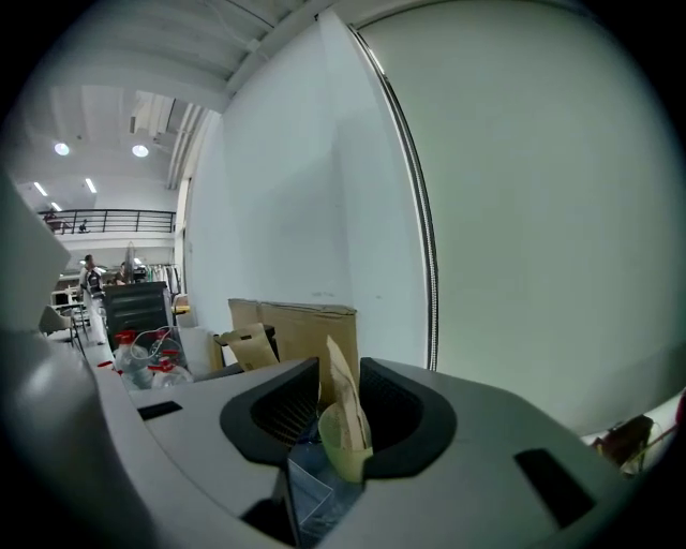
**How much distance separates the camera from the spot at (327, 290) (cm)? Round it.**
33 cm

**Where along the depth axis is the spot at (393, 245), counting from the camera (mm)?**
220 mm

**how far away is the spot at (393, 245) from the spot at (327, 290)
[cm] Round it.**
17 cm

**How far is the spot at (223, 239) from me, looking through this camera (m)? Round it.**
0.66 m

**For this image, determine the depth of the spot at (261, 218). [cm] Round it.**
47 cm

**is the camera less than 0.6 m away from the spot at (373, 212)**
Yes

